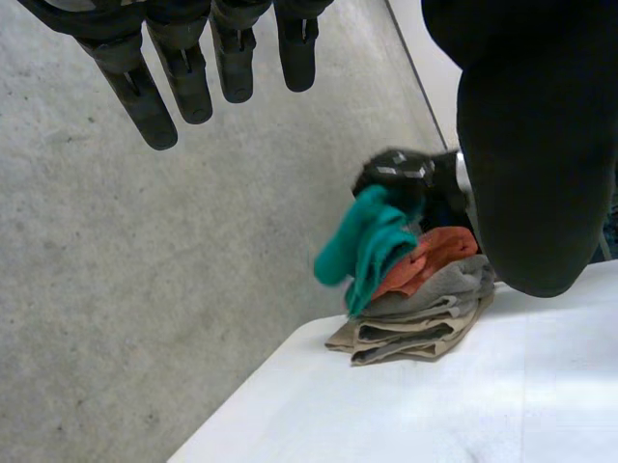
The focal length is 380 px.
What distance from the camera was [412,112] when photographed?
2.26m

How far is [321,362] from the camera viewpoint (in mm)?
716

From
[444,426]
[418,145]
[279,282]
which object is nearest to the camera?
[444,426]

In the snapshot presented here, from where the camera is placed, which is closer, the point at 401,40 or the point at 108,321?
the point at 108,321

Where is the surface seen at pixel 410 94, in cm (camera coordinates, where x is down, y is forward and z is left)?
(-86.6, 231.9, -62.0)

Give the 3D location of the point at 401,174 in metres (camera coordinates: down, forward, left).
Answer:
(-0.087, 0.541, -0.130)

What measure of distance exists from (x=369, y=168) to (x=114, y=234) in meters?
0.46

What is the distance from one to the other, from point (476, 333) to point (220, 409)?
486 mm

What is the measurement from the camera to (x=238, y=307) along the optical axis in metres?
0.84

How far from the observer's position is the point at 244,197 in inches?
37.52

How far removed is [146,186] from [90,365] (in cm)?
34.0

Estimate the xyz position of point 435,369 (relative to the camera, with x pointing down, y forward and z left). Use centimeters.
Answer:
(19.1, 53.3, -17.7)

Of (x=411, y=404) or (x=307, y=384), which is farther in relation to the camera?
(x=307, y=384)

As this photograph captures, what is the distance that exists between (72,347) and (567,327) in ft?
2.31

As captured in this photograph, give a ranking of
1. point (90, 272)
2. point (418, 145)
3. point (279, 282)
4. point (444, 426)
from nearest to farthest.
point (444, 426) < point (90, 272) < point (279, 282) < point (418, 145)

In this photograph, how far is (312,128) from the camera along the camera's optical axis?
130.3cm

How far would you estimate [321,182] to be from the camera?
49.02 inches

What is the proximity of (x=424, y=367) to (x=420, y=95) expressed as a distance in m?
2.31

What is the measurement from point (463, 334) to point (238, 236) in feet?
1.77

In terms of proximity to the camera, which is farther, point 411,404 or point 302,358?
point 302,358

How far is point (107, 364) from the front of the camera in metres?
0.60

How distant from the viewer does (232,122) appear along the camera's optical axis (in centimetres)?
99.9

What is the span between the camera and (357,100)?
166.6 centimetres
